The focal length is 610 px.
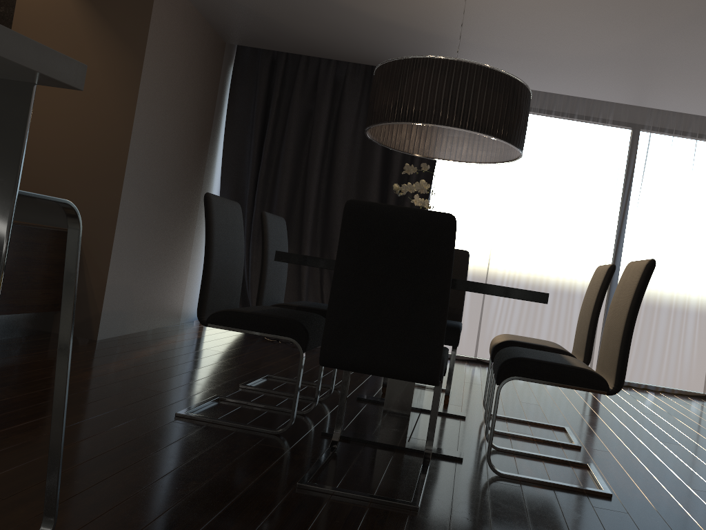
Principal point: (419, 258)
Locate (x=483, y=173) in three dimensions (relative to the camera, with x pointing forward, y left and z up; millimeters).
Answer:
(5790, -611, 815)

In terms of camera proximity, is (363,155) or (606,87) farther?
(363,155)

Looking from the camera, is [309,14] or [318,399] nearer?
[318,399]

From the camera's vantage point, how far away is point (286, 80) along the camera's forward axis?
564 centimetres

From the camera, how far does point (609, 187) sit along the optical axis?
18.9 feet

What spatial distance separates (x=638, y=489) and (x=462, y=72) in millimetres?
1944

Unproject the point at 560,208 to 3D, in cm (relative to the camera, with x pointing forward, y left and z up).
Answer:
(580, -134, 49)

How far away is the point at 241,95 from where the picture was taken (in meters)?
5.66

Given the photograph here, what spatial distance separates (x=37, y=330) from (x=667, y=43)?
14.6 ft

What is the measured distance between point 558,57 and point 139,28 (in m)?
2.93

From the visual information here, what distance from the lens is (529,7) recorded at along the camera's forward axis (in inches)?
149

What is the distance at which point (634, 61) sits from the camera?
436 cm

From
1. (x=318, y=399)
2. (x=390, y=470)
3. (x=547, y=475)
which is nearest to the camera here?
(x=390, y=470)

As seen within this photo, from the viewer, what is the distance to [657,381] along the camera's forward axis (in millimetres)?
5704

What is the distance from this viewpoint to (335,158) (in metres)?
5.55

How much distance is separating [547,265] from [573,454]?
2.98 metres

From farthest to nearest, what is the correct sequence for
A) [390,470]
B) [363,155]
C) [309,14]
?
[363,155]
[309,14]
[390,470]

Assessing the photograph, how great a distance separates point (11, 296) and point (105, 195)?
33.3 inches

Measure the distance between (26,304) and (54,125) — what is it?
123 centimetres

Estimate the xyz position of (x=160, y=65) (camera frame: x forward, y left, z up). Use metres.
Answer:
(4.24, 1.81, 1.35)

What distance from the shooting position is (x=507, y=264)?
18.7ft

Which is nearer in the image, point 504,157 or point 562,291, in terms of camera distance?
point 504,157

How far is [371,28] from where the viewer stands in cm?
451
